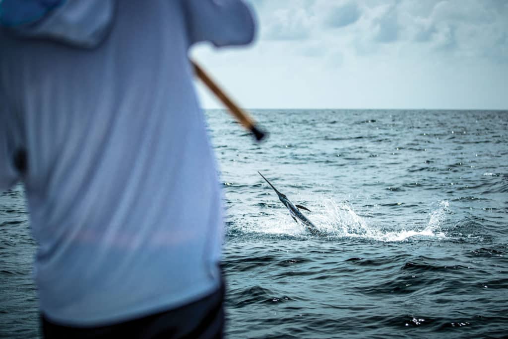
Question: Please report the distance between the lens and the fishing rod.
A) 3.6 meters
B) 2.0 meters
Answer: B

